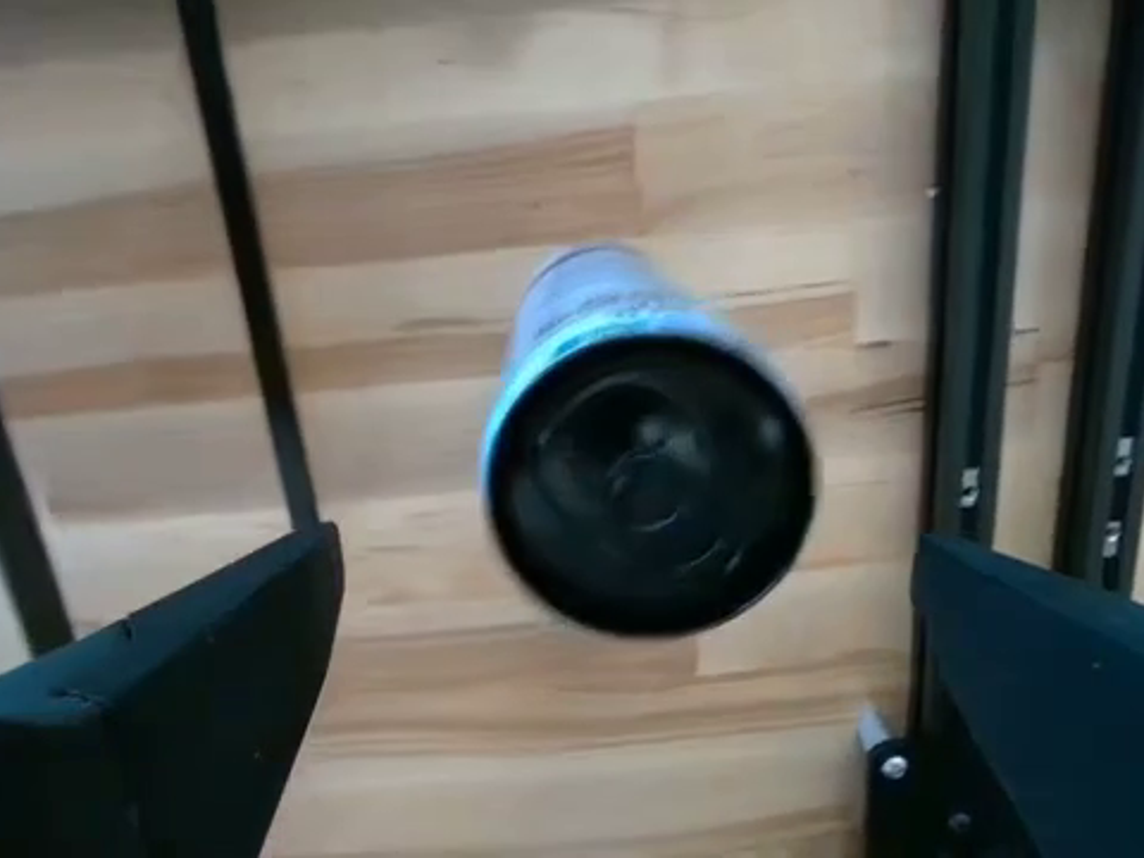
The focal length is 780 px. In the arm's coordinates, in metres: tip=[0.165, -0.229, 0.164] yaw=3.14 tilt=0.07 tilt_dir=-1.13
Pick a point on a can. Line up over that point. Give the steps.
Can: pixel (651, 487)
Where the gripper would land: (640, 505)
Gap right in the image ≈ 0.002 m
Gap up in the image ≈ 0.003 m
Image right, in the arm's axes = (cos(yaw), sin(yaw)) = (cos(3.14), sin(3.14)) = (-1.000, 0.002)
Image up, in the arm's axes = (-sin(yaw), cos(yaw)) = (-0.002, -1.000)
Move = gap right × image right + gap up × image up = 0.002 × (-1.000, 0.002) + 0.003 × (-0.002, -1.000) = (-0.002, -0.003) m
Goal = tip + move = (0.165, -0.229) + (-0.002, -0.003) = (0.163, -0.232) m
Distance to move = √((-0.002)² + (-0.003)²) = 0.004 m
Lined up already (within 0.02 m)? 0.004 < 0.02, so yes
